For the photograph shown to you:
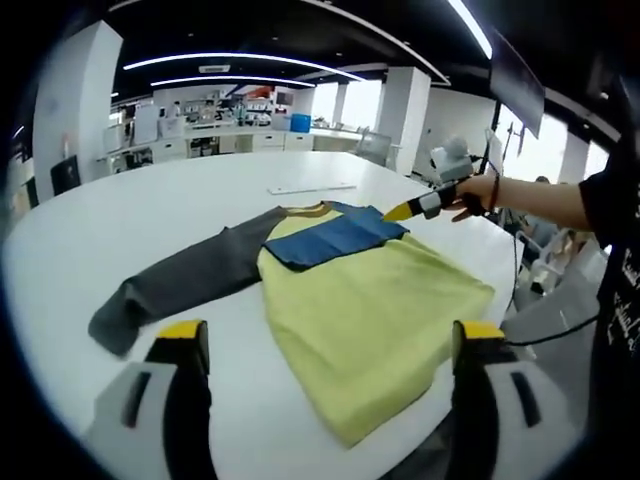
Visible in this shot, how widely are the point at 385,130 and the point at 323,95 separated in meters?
3.492

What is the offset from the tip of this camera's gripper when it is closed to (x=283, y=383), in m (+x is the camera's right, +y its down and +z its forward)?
(-0.041, 0.092, 0.041)

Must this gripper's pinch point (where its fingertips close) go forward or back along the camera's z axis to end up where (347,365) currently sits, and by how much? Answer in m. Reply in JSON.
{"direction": "forward", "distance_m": 0.067}

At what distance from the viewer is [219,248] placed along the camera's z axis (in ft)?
1.043

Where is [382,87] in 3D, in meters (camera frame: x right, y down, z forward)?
(1.444, -3.970, 4.518)

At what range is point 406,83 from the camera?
10.941 ft

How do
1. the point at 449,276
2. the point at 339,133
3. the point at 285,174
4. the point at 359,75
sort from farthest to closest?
the point at 359,75
the point at 339,133
the point at 285,174
the point at 449,276

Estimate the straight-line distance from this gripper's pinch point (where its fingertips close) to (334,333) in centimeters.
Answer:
11.8

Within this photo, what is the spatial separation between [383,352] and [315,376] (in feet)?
0.271

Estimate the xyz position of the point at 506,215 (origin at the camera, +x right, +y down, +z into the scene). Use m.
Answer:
(1.853, -0.211, 1.615)

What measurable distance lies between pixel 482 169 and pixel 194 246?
1223 millimetres

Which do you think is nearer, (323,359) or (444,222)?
(323,359)

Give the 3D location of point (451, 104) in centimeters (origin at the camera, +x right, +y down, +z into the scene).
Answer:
(300.4, -320.6, 377.6)

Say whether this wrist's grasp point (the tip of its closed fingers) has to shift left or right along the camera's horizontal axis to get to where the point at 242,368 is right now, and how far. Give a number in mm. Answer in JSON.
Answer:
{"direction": "left", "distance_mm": 84}

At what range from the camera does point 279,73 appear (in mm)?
5310

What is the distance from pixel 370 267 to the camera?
0.341 meters

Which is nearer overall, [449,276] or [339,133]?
[449,276]

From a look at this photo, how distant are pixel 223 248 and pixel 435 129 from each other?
220.24 inches

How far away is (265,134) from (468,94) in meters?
4.753

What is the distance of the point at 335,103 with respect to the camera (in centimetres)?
590.3

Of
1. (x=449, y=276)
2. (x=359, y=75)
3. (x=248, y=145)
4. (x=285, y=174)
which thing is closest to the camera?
(x=449, y=276)

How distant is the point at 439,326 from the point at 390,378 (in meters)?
0.113

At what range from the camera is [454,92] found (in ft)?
11.791

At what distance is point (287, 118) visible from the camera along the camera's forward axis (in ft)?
8.361

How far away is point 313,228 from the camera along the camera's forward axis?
41.5 centimetres

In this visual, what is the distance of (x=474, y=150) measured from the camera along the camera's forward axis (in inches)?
146.05

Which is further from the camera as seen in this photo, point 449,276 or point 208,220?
point 208,220
